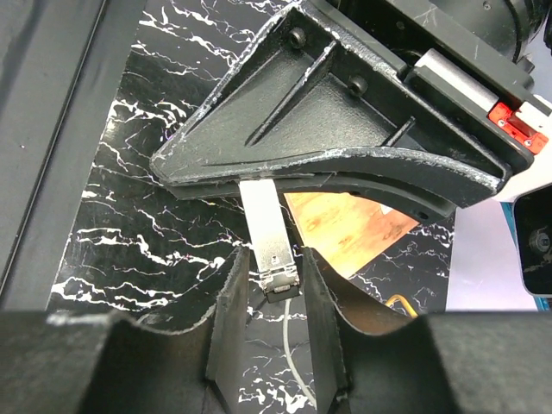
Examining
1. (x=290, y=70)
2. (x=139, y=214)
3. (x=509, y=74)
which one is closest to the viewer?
(x=509, y=74)

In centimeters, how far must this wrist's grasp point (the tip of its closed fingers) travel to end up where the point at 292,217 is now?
36.9

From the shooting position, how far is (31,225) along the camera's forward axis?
0.350 metres

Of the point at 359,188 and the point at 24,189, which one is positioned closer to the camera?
the point at 359,188

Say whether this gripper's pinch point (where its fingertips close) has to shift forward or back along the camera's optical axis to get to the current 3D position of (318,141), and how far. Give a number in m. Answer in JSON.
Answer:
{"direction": "back", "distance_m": 0.023}

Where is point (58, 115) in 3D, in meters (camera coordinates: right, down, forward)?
(-0.243, -0.105, 0.366)

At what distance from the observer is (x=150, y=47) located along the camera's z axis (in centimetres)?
42.4

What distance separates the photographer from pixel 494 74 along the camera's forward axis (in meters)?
0.109

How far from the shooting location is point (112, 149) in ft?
1.292

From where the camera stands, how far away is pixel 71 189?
0.370 m

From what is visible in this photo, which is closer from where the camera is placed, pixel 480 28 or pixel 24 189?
pixel 480 28

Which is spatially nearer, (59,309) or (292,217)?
(59,309)

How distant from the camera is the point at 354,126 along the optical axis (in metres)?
0.127

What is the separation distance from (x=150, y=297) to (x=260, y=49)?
0.359m

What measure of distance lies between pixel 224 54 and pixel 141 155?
19.0 centimetres

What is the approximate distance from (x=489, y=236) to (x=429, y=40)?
0.735 meters

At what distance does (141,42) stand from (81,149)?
15.6 cm

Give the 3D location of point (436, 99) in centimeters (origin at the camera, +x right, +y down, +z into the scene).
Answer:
(5.3, -3.8, 11.3)

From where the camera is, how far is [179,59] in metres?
0.442

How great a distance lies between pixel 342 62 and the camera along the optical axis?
0.123m

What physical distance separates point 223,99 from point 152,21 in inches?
15.16

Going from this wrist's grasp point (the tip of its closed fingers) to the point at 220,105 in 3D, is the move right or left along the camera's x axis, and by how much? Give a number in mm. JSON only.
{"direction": "left", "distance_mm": 21}

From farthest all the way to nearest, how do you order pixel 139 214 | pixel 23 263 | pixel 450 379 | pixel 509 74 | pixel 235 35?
pixel 235 35, pixel 139 214, pixel 23 263, pixel 509 74, pixel 450 379

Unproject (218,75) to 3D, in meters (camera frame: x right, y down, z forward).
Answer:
(-0.085, -0.189, 0.470)

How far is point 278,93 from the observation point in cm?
12.9

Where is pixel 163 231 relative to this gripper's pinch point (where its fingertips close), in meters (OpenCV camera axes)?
(-0.142, 0.007, 0.270)

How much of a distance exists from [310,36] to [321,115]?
0.095ft
